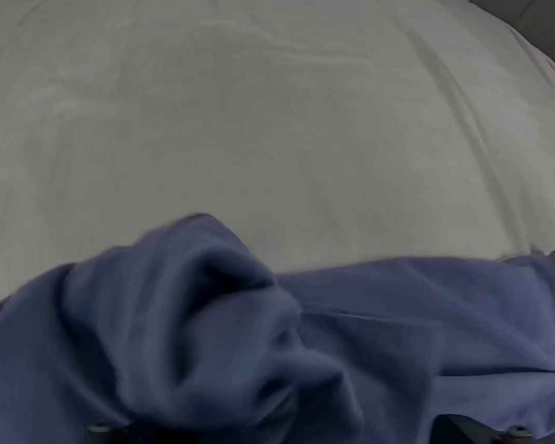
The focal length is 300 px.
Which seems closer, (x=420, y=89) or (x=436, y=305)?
(x=436, y=305)

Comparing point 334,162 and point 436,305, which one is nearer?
point 436,305

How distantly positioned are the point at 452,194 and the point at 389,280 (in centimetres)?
10.1

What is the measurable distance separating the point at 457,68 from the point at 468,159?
188 mm

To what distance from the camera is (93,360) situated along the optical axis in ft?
0.350

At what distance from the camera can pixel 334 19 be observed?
1.016 ft

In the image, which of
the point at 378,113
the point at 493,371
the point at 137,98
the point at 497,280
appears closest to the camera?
the point at 493,371

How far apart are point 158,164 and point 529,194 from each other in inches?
12.64

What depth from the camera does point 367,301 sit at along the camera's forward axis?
0.147 meters

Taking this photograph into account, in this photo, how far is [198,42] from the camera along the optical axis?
0.240 meters

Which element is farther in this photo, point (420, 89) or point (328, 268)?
point (420, 89)

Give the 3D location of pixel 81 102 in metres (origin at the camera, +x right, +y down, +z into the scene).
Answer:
(-0.150, -0.097, 0.189)

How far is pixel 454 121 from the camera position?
0.249m

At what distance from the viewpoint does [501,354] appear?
0.451 ft

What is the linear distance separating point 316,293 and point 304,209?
4.9 cm

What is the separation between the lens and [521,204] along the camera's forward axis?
214mm

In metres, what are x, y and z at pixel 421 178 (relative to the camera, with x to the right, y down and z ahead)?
(0.104, -0.035, 0.201)

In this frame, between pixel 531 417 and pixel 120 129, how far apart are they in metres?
0.351

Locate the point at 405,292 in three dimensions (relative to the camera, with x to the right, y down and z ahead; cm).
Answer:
(7.1, 3.8, 15.2)

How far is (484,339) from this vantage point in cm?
14.1

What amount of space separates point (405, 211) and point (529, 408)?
0.562 ft

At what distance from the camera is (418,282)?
155 mm

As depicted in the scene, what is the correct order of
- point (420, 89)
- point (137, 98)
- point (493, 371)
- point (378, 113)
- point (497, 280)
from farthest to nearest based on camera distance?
point (420, 89) > point (378, 113) > point (137, 98) > point (497, 280) > point (493, 371)
